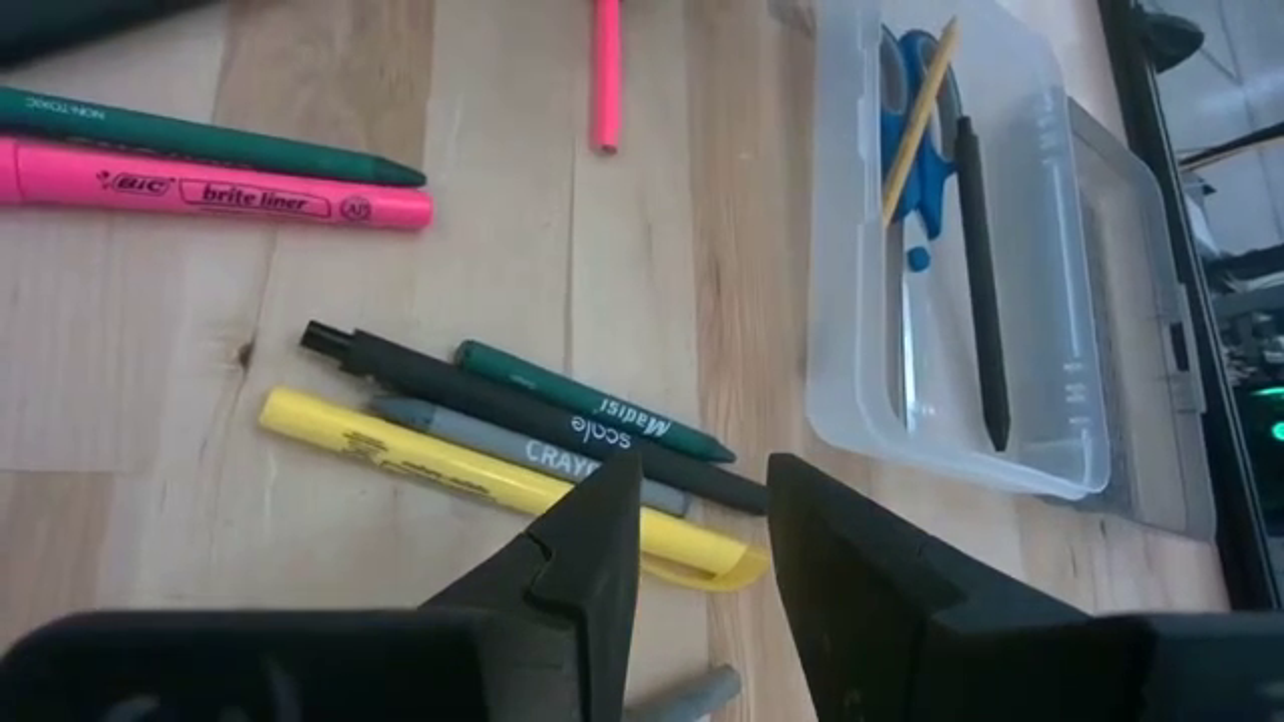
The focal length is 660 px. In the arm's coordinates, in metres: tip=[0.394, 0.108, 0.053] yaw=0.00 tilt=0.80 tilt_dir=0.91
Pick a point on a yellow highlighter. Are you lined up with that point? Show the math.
Yellow highlighter: pixel (462, 472)
Spot straight below the gripper: (539, 492)
Gap right in the picture ≈ -0.023 m
Gap up in the picture ≈ 0.004 m
Picture right, in the arm's axes = (cos(yaw), sin(yaw)) = (cos(0.00), sin(0.00)) = (1.000, 0.000)
Picture up, in the arm's axes = (-sin(yaw), cos(yaw)) = (0.000, 1.000)
Move = gap right × picture right + gap up × picture up = -0.023 × (1.000, 0.000) + 0.004 × (0.000, 1.000) = (-0.023, 0.004) m
New position = tip + move = (0.394, 0.108) + (-0.023, 0.004) = (0.371, 0.112) m
Length of the move = √((-0.023)² + 0.004²) = 0.023 m
Lined up (within 0.02 m)? 0.023 ≥ 0.02, so no
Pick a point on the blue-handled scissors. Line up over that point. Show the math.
Blue-handled scissors: pixel (931, 189)
Spot straight below the gripper: (539, 492)
Gap right in the picture ≈ 0.165 m
Gap up in the picture ≈ 0.130 m
Picture right, in the arm's axes = (cos(yaw), sin(yaw)) = (cos(0.00), sin(0.00)) = (1.000, 0.000)
Picture up, in the arm's axes = (-sin(yaw), cos(yaw)) = (0.000, 1.000)
Move = gap right × picture right + gap up × picture up = 0.165 × (1.000, 0.000) + 0.130 × (0.000, 1.000) = (0.165, 0.130) m
New position = tip + move = (0.394, 0.108) + (0.165, 0.130) = (0.559, 0.238) m
Length of the move = √(0.165² + 0.130²) = 0.210 m
Lined up before the move (within 0.02 m)? 0.210 ≥ 0.02, so no
